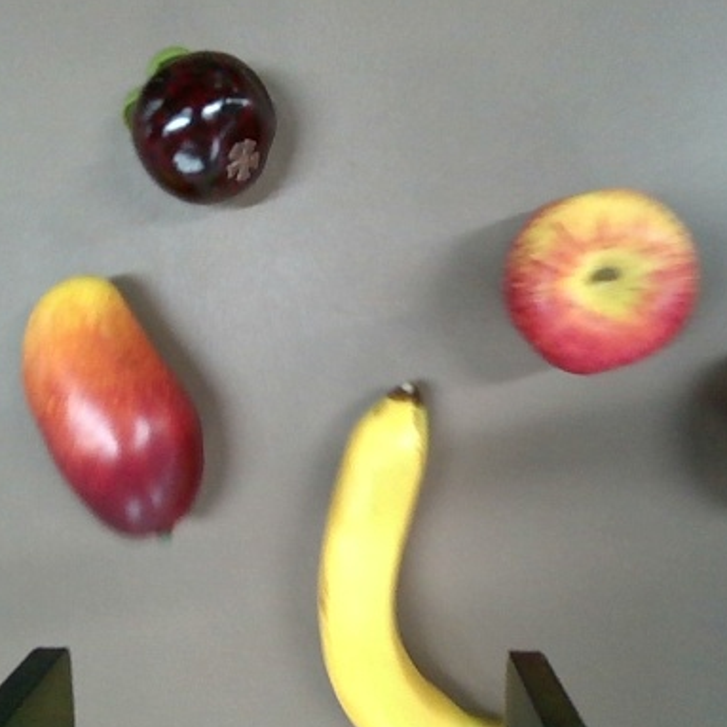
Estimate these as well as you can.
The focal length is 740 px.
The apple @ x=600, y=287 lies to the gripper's right.
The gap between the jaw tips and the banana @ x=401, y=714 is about 21 centimetres.
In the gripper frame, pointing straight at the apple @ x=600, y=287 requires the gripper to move up.
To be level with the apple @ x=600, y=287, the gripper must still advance 12 centimetres.
